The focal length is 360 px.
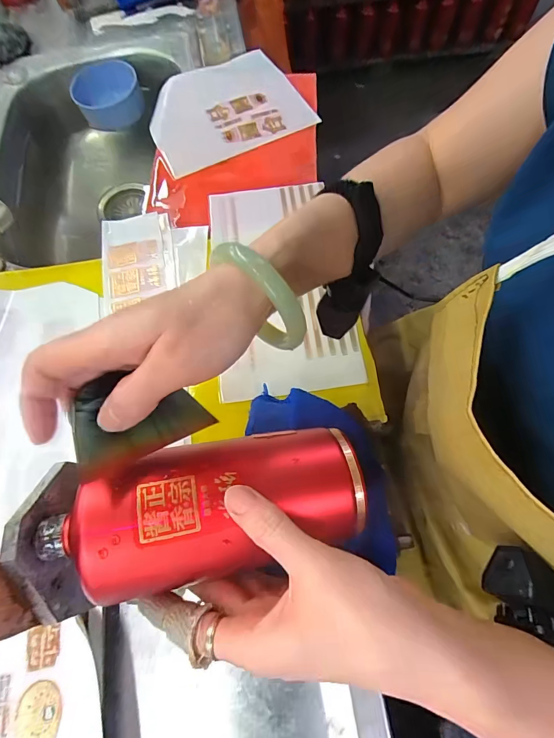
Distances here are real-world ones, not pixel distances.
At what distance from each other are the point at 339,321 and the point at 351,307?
0.59 inches

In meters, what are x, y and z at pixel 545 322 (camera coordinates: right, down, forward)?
(0.138, -0.024, 0.186)

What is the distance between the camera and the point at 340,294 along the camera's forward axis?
0.284m

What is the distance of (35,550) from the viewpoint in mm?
214

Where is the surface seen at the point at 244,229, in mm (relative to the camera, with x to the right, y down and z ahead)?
(-44, -187, 486)

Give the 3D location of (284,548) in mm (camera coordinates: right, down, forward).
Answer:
(4, 88, 178)

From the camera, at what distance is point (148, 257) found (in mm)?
425

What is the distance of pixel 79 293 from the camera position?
16.24 inches

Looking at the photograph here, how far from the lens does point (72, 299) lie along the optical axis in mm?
412

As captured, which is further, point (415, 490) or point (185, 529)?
point (415, 490)

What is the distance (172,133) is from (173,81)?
0.069 metres

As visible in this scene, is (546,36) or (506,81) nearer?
(546,36)

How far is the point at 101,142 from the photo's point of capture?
64.3 cm

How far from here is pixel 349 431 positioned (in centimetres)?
30.0

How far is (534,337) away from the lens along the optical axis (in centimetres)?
19.0

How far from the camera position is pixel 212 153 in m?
0.618

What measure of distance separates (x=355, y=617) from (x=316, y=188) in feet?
1.484

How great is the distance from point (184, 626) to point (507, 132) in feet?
1.223

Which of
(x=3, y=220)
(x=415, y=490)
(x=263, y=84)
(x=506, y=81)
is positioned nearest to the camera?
(x=506, y=81)

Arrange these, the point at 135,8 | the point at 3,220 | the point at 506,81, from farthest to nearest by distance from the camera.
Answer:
the point at 135,8, the point at 3,220, the point at 506,81

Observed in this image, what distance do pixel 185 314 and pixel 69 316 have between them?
299mm

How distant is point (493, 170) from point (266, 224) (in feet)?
0.926

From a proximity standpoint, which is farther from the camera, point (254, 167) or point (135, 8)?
point (135, 8)
